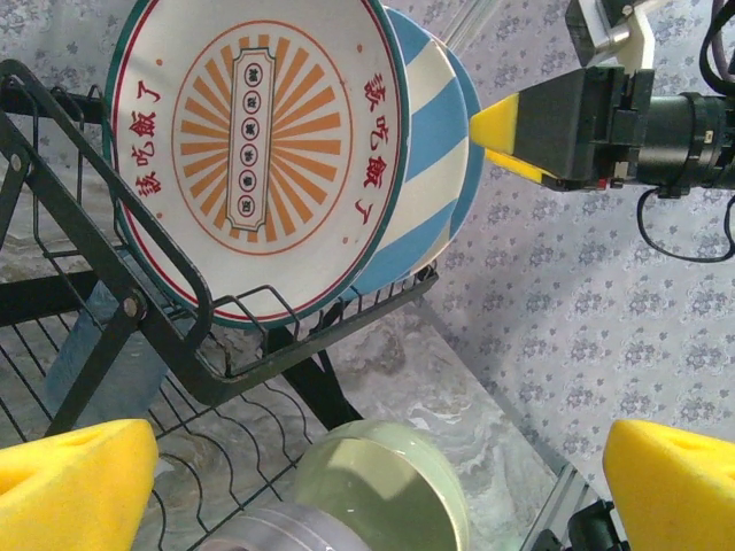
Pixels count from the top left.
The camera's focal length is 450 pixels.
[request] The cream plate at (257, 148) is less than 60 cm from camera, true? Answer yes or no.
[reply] yes
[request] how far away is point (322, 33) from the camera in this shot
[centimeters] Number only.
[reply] 21.5
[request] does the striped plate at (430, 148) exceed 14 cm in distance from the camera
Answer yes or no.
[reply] yes
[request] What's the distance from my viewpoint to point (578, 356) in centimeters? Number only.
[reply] 80.6
